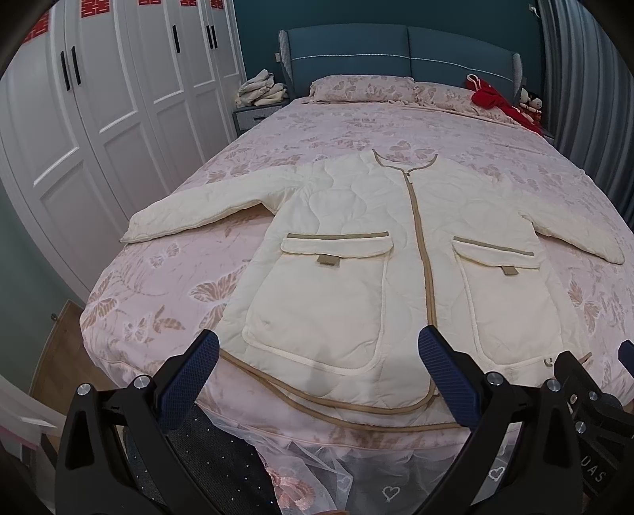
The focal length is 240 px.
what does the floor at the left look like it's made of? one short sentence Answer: It looks like wood or a wood-look laminate.
The bed seen at (167, 277) — depth? Answer: 36.0 cm
Depth of the spot seen at (495, 99) from the viewer? Answer: 99.3 cm
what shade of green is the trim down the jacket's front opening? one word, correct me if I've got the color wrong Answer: Brown
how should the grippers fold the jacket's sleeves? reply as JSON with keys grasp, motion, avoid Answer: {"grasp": "pinch each sleeve near the cuff", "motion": "lift slightly and fold inward across the body", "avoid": "catching the bedspread underneath"}
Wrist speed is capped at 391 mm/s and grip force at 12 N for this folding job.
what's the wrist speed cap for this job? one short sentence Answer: The wrist speed cap is 391 mm/s.
